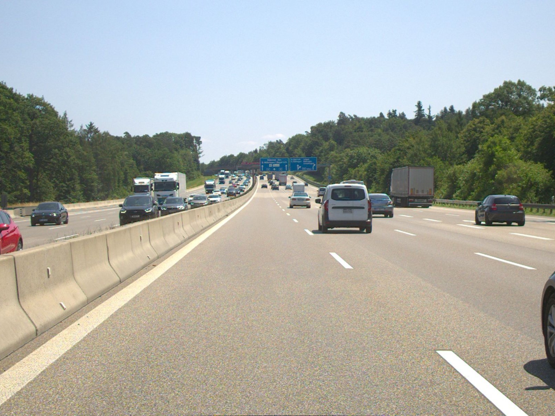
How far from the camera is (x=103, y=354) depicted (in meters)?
10.8

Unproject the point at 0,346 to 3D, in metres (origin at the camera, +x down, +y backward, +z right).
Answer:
(1.18, -10.19, -2.38)

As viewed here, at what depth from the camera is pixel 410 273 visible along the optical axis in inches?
856

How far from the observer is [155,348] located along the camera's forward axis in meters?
11.1

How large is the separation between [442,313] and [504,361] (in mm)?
4077

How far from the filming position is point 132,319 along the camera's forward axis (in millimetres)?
13687

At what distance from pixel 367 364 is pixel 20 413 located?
3.41 m

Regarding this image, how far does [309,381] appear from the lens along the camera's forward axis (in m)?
9.34

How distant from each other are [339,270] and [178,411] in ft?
46.6

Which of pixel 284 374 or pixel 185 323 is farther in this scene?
pixel 185 323

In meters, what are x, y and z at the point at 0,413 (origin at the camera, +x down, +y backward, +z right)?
(1.37, -7.97, -1.86)

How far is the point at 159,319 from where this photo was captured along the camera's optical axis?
45.0 ft

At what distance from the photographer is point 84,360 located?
10439mm

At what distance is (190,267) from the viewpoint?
2265cm

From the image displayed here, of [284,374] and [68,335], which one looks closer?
[284,374]

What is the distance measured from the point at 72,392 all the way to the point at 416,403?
2515 millimetres

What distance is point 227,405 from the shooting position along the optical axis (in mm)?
8417

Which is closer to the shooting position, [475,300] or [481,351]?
[481,351]

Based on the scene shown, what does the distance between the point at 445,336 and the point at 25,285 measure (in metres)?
4.34

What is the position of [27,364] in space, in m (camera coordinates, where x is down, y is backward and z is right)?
(1.33, -10.17, -2.14)

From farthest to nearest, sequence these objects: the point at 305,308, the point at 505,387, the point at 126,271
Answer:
the point at 126,271 > the point at 305,308 > the point at 505,387

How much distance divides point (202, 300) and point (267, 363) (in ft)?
18.9

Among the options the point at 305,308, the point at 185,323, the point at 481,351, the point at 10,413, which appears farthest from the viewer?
the point at 305,308
